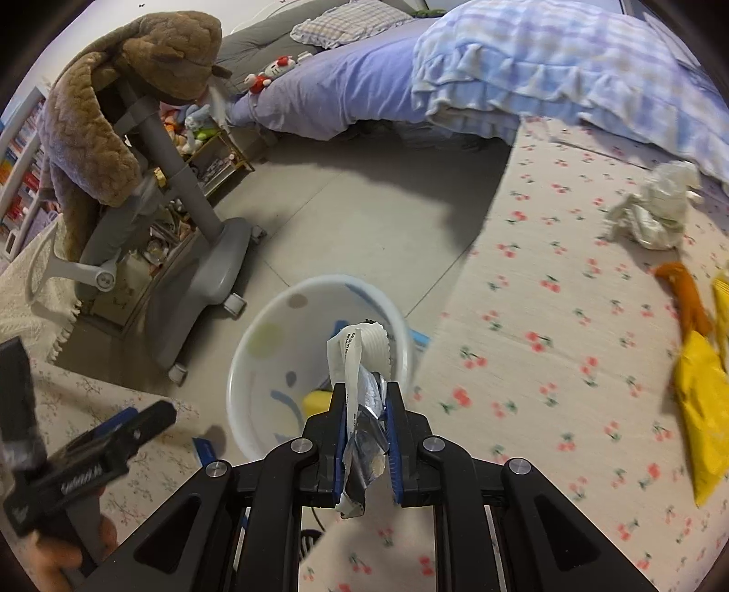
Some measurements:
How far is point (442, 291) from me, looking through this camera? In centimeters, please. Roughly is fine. I'd estimate 55 centimeters.
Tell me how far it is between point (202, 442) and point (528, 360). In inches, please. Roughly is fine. 29 inches or so.
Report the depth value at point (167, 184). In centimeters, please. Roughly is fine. Its depth is about 62 centimeters.
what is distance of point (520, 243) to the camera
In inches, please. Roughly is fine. It's roughly 7 inches from the lens.
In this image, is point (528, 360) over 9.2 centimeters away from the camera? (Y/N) Y.
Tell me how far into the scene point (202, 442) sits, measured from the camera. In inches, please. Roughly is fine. I'd estimate 23 inches.
